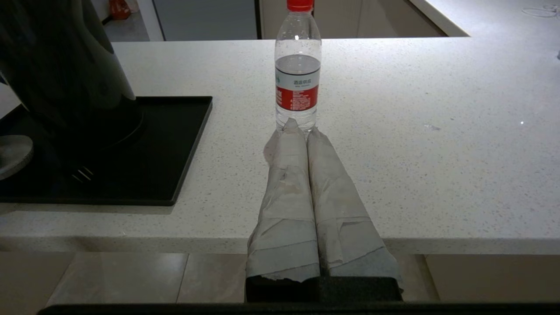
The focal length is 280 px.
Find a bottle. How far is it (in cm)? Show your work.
Pixel: (298, 38)
Endpoints: (275, 64), (320, 66)
Size in pixels = √((320 − 275)² + (66 − 64)²) = 45 px
Physical size ≈ 5.9 cm
Distance from the camera = focal length × physical size / size in pixels = 280 × 5.9 / 45 = 36.7 cm
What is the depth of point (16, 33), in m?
0.30
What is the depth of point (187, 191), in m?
0.37
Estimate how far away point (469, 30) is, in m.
0.76
